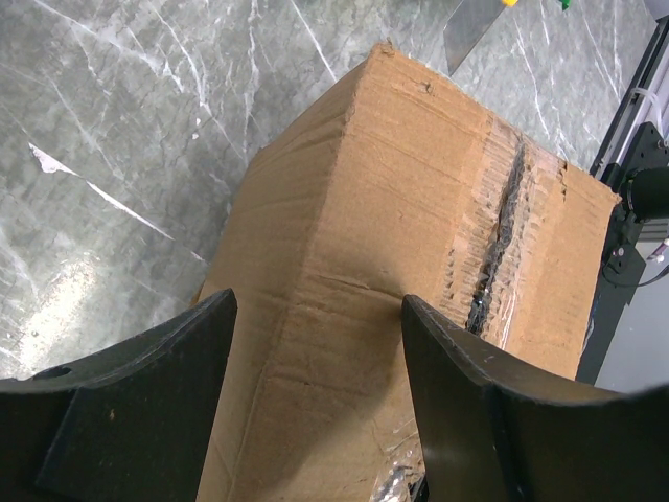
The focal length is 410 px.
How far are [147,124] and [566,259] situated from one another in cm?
26.6

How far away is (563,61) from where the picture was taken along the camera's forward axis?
0.465 m

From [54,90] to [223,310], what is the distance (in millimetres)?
217

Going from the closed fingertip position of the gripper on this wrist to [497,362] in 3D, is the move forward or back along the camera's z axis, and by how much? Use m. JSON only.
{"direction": "back", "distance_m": 0.065}

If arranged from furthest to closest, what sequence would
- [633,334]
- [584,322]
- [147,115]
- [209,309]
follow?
[633,334]
[147,115]
[584,322]
[209,309]

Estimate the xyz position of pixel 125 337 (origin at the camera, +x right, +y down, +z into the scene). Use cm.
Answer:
(-13.9, 5.6, 27.2)

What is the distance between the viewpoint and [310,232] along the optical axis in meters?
0.140

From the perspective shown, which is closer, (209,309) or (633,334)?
(209,309)

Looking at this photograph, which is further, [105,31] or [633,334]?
[633,334]

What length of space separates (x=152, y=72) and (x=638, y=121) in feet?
1.904

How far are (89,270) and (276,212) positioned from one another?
16.2 cm

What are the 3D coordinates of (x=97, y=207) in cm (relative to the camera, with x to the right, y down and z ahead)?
(-15.3, -3.0, 26.4)

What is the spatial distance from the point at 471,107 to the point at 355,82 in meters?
0.050

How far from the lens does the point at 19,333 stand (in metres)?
0.246

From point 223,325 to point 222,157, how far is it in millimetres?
193

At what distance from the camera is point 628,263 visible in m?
0.514

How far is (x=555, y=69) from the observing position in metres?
0.459

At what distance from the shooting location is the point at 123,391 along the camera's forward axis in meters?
0.073

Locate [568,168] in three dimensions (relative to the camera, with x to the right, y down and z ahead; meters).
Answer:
(0.109, -0.039, 0.187)

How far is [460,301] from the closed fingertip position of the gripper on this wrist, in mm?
58

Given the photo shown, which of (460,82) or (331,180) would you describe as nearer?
(331,180)

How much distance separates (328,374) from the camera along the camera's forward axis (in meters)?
0.140

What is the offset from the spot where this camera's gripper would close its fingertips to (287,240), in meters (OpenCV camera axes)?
(-0.011, -0.023, 0.003)

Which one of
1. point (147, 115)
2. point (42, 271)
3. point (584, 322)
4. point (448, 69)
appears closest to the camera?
point (584, 322)

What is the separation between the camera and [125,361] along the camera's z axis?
0.083 m

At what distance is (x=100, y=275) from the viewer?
10.44 inches

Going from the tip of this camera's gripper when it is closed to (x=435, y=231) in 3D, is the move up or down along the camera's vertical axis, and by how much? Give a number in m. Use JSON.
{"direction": "up", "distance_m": 0.026}
